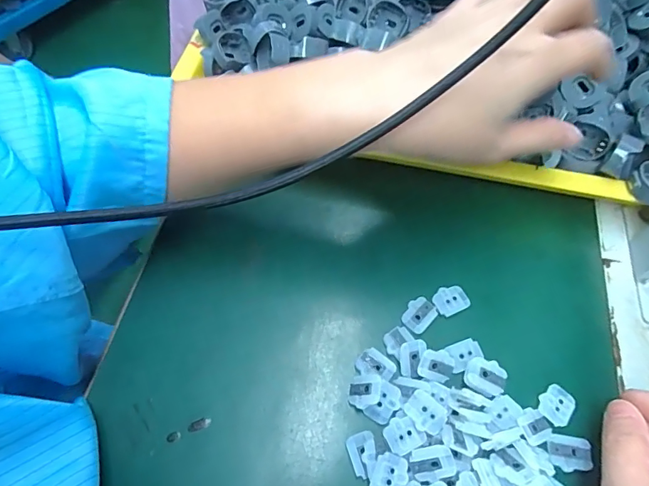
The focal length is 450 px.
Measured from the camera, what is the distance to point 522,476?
22.2cm

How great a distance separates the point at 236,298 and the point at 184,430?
0.273 ft

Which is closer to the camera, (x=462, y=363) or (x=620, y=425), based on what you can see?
(x=620, y=425)

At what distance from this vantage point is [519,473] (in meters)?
0.223

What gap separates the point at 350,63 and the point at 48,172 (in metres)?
0.151

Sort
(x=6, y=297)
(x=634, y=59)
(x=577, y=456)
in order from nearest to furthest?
(x=6, y=297) → (x=577, y=456) → (x=634, y=59)

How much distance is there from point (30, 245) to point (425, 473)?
0.703 ft

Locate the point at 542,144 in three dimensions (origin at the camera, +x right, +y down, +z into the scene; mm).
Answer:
(118, -53, 242)

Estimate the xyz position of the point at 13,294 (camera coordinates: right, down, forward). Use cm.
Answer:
(-12.9, 2.1, 18.6)

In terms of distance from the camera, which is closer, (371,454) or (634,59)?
(371,454)

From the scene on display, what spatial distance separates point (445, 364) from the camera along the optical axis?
0.254m

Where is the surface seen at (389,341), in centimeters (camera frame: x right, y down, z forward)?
(3.8, 5.8, 26.6)

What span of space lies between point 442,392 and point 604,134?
19.8 centimetres

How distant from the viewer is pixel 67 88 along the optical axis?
0.223 metres

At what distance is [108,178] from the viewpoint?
0.711ft

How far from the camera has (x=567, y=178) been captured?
290mm

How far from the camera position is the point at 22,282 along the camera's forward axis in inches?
7.46

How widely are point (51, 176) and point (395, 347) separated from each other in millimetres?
200

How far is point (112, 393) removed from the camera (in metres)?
0.247

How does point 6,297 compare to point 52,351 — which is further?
point 52,351

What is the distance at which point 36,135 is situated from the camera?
0.207m

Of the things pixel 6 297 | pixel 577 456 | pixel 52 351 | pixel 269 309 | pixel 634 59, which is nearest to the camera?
pixel 6 297

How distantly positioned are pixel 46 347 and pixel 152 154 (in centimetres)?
10.4
